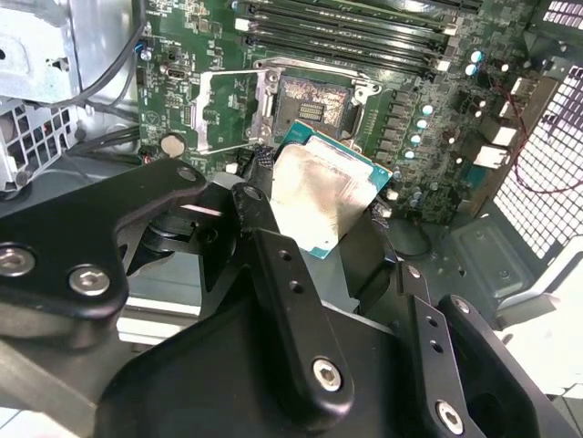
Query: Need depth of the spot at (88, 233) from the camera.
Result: I'd estimate 70 mm.
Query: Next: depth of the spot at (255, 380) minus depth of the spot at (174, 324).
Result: Looks like -165 mm.
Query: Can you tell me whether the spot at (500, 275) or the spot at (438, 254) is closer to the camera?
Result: The nearer one is the spot at (500, 275).
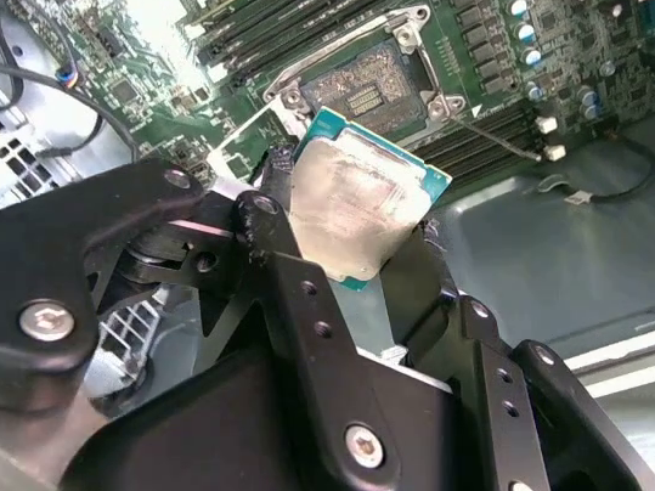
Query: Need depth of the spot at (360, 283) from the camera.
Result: I'd estimate 163 mm.
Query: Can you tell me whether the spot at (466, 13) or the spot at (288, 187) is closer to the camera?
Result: The nearer one is the spot at (288, 187).
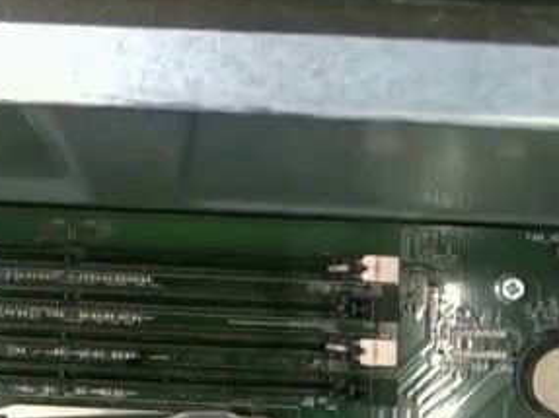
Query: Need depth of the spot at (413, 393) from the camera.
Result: I'd estimate 213 mm.
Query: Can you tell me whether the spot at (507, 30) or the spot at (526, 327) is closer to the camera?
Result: The nearer one is the spot at (507, 30).
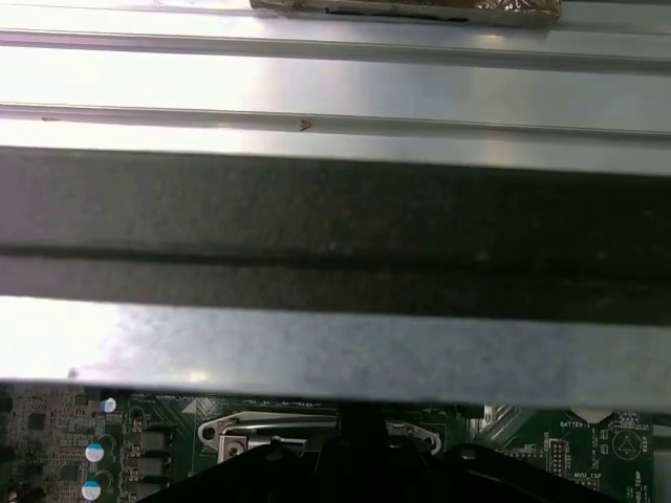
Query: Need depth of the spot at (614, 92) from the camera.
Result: I'd estimate 214 mm.
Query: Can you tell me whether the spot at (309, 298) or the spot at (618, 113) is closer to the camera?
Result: The nearer one is the spot at (309, 298).
